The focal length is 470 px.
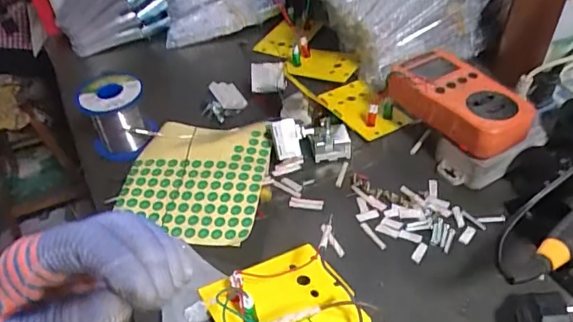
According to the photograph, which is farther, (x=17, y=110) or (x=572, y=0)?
(x=17, y=110)

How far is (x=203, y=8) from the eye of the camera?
68.0 centimetres

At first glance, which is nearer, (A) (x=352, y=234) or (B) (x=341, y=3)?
(A) (x=352, y=234)

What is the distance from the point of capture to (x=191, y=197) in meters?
0.423

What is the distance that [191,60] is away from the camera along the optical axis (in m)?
0.658

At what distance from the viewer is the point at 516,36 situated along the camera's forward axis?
545 millimetres

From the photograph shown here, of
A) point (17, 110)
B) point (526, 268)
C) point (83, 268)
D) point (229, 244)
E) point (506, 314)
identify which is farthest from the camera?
point (17, 110)

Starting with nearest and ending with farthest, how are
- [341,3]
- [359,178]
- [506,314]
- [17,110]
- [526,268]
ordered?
[526,268] → [506,314] → [359,178] → [341,3] → [17,110]

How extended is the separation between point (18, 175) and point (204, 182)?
61.66 inches

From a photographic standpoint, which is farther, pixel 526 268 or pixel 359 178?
pixel 359 178

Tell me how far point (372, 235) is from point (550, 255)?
0.476 feet

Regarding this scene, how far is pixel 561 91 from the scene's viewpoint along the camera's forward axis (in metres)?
0.473

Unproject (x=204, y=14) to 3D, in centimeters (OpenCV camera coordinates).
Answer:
(-11.7, -21.0, 67.5)

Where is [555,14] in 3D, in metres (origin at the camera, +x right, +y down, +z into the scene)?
(0.273, -0.148, 0.479)

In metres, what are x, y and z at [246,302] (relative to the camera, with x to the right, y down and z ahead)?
(-0.026, 0.091, 0.305)

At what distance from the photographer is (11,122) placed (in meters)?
1.087

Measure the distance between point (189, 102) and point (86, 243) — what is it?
0.482 metres

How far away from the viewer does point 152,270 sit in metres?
0.229

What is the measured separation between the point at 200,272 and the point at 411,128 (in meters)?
0.271

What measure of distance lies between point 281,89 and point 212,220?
0.594 ft

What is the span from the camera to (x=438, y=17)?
20.61 inches

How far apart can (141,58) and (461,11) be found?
0.436m

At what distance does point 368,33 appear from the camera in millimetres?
528
